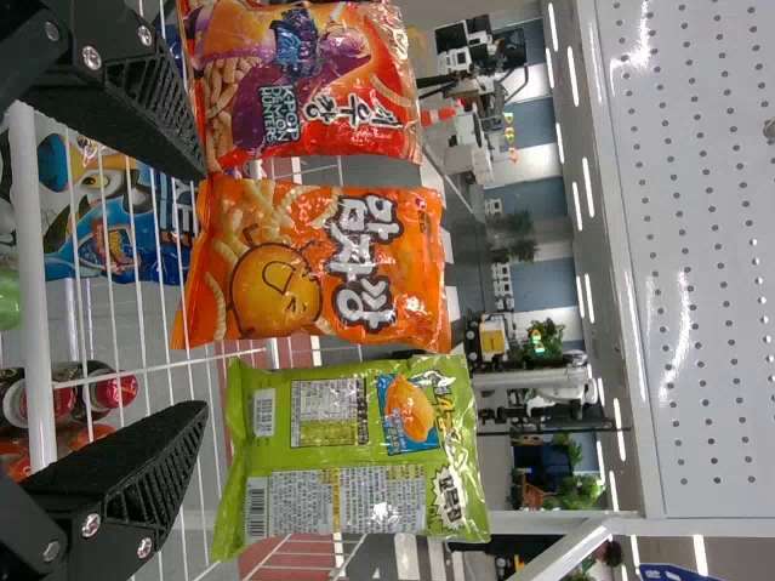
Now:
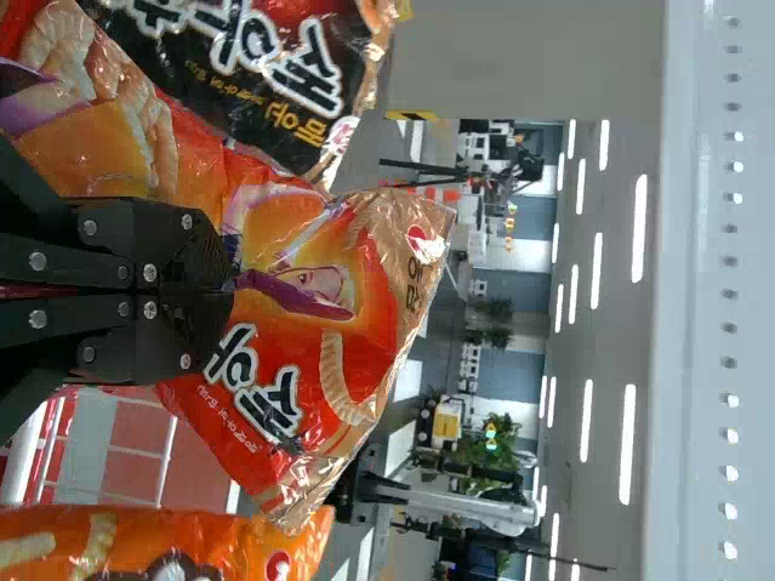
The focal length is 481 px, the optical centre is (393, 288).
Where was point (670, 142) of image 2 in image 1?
out of view
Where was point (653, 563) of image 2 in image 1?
[602, 151]
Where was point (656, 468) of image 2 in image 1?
[596, 108]
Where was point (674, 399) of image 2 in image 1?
[599, 72]
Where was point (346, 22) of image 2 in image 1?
out of view
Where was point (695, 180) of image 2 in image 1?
out of view
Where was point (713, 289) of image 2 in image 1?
[609, 11]
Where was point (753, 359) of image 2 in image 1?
[635, 40]
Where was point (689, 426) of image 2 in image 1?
[609, 83]
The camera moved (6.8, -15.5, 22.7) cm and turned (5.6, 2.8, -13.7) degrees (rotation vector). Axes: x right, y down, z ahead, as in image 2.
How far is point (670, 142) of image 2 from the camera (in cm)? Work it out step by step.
In image 1: out of view, so can't triangulate
Depth by eye: about 23.8 cm
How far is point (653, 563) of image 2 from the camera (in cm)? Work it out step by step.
In image 1: (602, 151)
Lens distortion: small
With the camera's turn undone = (602, 151) rotated by (-5.6, -2.8, 13.7) degrees = (591, 251)
Disparity in y = 251 - 563 = -312 px
Pixels from centre = 251 - 288 = -37 px
Depth = (focal length * move down - pixels from centre * move ahead) / disparity = (481 * (-15.5) - (-37) * 22.7) / (-312) = (-7455.5 - (-839.9)) / (-312) = -6615.6 / (-312) = 21.2 cm
